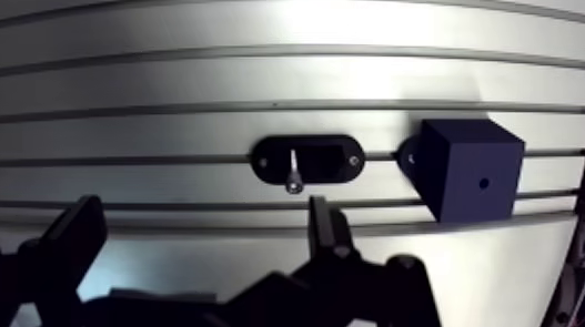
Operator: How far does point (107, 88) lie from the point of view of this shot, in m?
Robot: Depth: 0.366 m.
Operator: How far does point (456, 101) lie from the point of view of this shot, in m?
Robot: Depth: 0.383 m.
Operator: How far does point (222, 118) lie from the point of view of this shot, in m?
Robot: Depth: 0.380 m.
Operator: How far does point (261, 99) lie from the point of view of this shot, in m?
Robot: Depth: 0.376 m.
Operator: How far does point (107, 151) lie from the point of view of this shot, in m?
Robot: Depth: 0.388 m.
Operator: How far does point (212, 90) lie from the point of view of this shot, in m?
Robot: Depth: 0.371 m.
